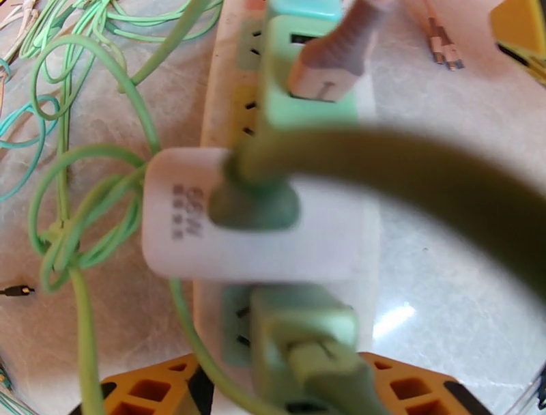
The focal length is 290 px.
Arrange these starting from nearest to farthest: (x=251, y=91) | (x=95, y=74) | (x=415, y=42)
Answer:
(x=251, y=91) < (x=95, y=74) < (x=415, y=42)

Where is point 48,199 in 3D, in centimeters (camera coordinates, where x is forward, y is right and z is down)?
(12.9, -13.6, -1.1)

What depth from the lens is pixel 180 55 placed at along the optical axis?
0.466 feet

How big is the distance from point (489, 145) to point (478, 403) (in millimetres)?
187

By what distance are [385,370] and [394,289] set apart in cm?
8.0

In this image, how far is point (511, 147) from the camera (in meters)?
0.164

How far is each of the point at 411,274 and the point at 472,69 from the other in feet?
0.586

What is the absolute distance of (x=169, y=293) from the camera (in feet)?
0.437

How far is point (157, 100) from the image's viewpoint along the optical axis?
13.9 centimetres

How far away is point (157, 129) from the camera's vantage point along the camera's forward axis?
13.8 centimetres

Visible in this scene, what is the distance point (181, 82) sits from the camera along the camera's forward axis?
0.141 metres

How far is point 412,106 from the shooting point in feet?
0.506

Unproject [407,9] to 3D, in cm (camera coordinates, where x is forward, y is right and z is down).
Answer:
(16.3, 10.8, -17.0)

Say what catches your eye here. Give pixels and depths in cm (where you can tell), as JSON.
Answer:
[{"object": "thick green cable", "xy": [423, 184]}, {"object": "white plug", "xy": [266, 256], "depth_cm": 6.7}]

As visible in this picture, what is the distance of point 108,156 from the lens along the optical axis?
0.424 feet

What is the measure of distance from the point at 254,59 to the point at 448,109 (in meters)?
0.135

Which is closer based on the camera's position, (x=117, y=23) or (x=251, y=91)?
(x=251, y=91)

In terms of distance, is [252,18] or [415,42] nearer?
[252,18]
